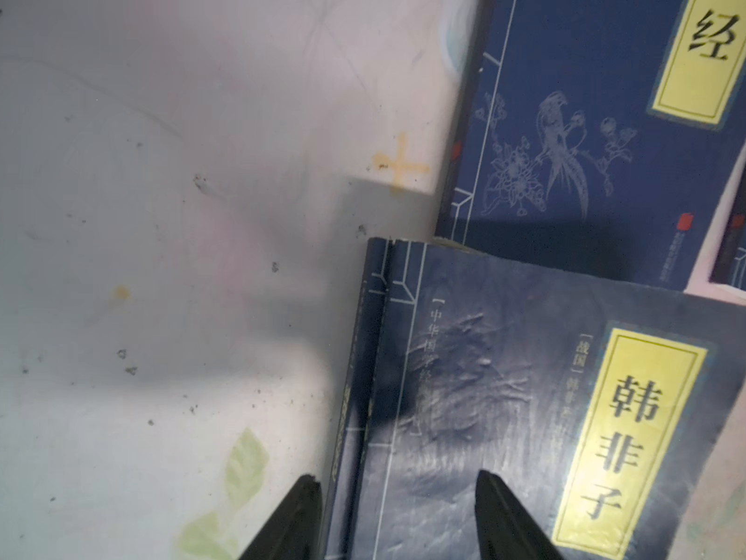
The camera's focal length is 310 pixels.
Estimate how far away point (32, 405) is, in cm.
10.9
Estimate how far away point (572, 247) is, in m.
0.147
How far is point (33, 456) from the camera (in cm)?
11.1
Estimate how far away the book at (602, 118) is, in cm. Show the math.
Physical span ≈ 12.7 cm
Opposite edges: (466, 91), (742, 146)
Span in the image = sqrt((742 - 466)^2 + (146 - 91)^2) = 281 px
Depth = focal length * physical span / span in the image = 310 * 12.7 / 281 = 14.0 cm
